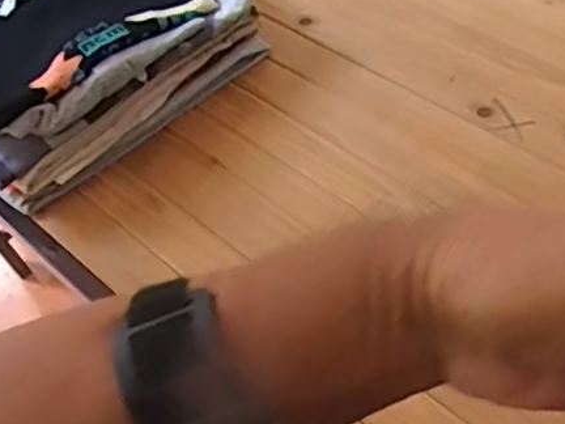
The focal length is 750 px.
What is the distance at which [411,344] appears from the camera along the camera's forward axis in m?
0.235

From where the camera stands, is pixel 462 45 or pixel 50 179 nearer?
pixel 50 179

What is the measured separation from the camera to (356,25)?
0.862 metres

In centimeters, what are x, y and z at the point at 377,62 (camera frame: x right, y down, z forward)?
(10.4, -16.3, 81.9)

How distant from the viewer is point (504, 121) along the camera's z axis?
724mm

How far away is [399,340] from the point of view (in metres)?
0.233

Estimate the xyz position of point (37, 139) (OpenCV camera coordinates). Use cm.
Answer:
(-23.8, -7.0, 73.3)

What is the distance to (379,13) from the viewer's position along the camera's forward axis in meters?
0.864

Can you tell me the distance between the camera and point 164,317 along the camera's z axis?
0.812ft

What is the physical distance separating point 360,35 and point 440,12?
0.310 ft

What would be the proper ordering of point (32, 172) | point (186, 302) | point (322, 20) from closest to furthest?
1. point (186, 302)
2. point (32, 172)
3. point (322, 20)

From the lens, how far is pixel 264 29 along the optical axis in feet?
2.806

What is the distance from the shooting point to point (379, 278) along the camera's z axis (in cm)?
22.9

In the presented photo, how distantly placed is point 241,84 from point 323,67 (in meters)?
0.093

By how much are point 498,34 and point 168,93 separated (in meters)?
0.361

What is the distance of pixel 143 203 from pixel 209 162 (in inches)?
3.25

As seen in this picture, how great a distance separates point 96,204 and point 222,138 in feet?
0.481

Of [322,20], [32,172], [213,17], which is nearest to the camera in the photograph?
[32,172]

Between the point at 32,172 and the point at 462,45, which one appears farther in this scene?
the point at 462,45

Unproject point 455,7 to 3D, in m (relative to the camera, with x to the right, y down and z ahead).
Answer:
(0.196, -0.232, 0.849)

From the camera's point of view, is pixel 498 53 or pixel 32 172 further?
pixel 498 53

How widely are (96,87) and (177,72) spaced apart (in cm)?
9.7

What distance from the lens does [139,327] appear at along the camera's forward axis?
0.248 m
